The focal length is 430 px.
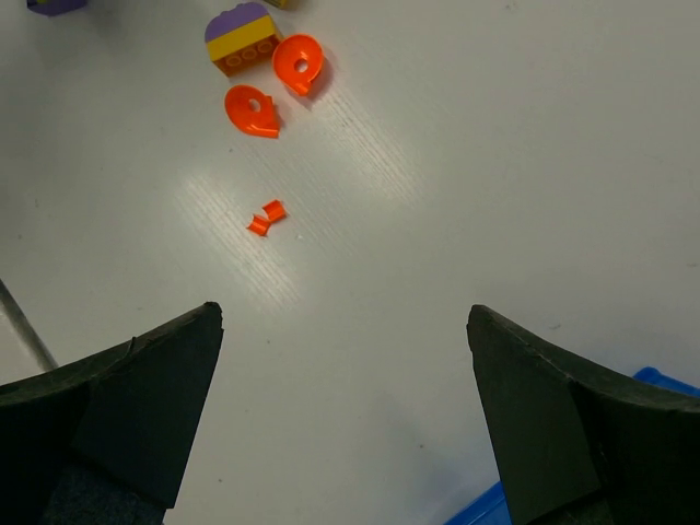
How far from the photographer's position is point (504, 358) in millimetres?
111

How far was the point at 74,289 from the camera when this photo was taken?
17.08 inches

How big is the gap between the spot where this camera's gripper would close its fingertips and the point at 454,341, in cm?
23.9

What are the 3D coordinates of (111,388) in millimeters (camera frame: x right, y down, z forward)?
(-49, 26, 85)

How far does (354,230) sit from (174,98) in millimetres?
225

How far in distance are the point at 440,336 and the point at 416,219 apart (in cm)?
10.3

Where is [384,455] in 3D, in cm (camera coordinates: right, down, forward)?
(2.2, 17.0, 37.3)

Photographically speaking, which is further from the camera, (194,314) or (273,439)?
(273,439)

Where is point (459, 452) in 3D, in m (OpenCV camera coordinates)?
(0.086, 0.163, 0.362)

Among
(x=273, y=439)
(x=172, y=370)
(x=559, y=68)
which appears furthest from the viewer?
(x=273, y=439)

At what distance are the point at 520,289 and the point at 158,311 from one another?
336mm

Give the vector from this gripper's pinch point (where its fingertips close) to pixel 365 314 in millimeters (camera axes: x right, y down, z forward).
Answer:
(11, 29, 231)

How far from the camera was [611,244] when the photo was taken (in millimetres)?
347

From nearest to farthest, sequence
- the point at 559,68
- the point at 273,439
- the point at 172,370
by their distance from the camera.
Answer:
the point at 172,370, the point at 559,68, the point at 273,439

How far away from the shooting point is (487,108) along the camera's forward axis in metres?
0.368

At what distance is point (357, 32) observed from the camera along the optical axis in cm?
39.1

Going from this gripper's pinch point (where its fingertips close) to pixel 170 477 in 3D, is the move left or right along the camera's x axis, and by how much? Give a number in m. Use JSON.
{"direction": "left", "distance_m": 0.044}

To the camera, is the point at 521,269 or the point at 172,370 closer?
the point at 172,370

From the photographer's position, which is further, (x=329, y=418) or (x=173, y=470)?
(x=329, y=418)

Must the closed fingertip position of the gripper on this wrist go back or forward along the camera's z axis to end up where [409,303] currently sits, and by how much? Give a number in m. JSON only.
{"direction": "forward", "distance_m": 0.225}

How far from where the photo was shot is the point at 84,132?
439mm

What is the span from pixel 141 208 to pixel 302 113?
186 millimetres

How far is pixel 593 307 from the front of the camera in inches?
13.68

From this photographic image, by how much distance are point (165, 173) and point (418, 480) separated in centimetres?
36.9

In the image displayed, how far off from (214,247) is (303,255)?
88 mm

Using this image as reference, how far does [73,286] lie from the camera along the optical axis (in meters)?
0.434

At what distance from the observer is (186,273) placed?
0.412 meters
